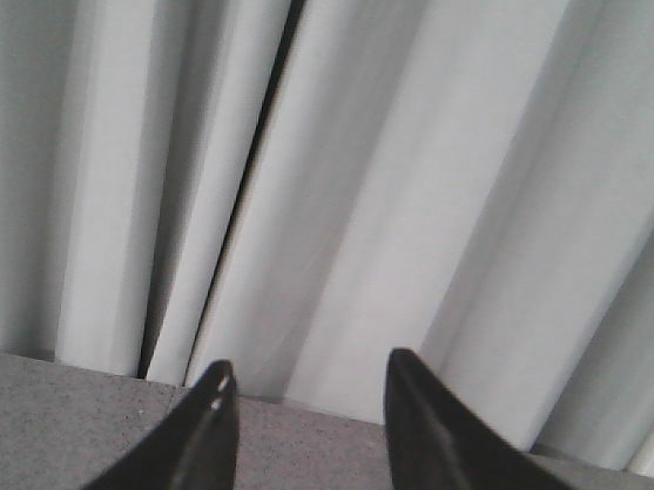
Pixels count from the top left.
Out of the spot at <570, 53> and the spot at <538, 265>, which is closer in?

spot at <570, 53>

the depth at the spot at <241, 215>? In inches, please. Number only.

21.8

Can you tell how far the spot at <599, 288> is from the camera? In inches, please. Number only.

23.1

